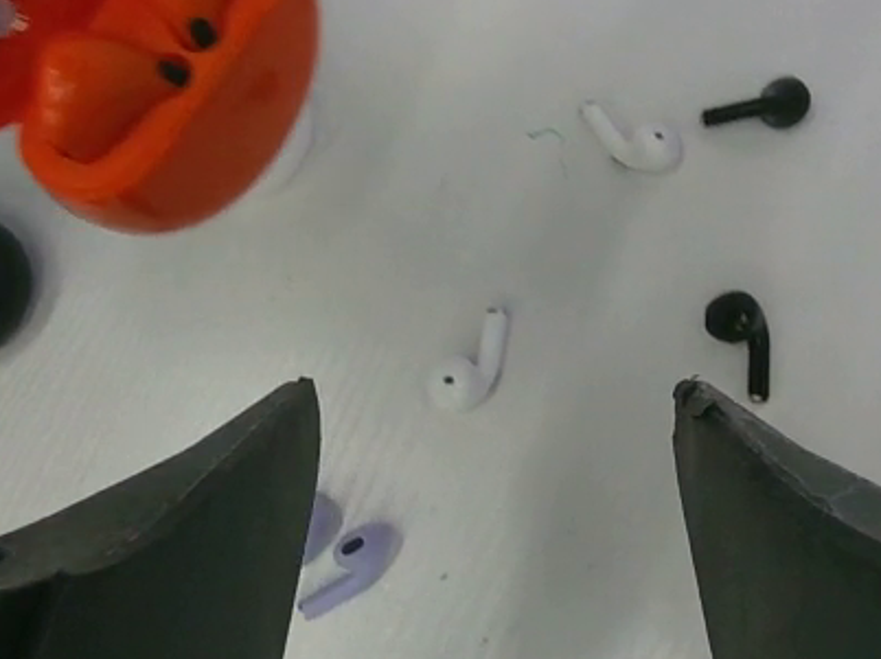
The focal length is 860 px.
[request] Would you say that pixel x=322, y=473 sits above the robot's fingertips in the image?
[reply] no
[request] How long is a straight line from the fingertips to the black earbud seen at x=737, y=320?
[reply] 11.7cm
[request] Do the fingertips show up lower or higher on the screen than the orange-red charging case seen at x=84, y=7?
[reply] lower
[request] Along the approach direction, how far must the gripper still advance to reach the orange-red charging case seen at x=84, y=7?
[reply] 2.0cm
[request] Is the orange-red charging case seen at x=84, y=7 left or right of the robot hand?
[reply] left
